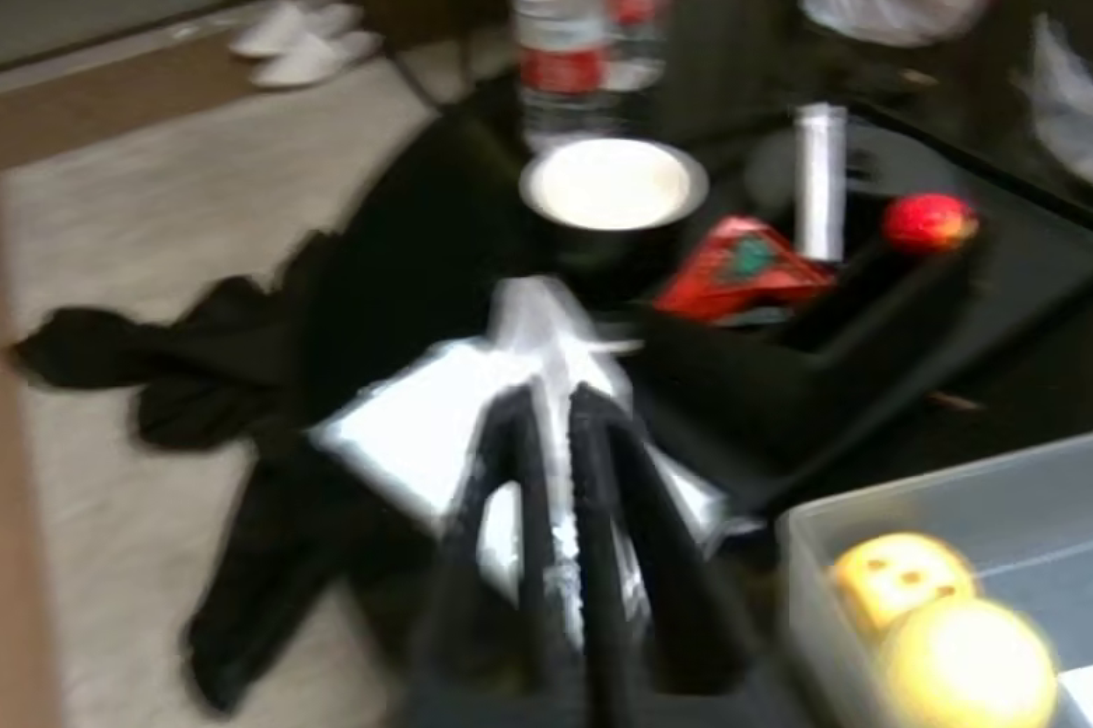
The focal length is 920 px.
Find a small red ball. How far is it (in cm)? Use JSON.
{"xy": [928, 221], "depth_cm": 47.4}
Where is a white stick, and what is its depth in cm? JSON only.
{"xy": [818, 179], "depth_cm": 53.9}
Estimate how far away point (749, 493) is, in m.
0.481
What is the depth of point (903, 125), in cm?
68.0
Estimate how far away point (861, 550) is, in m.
0.415
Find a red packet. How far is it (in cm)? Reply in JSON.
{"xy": [739, 262], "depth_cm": 49.5}
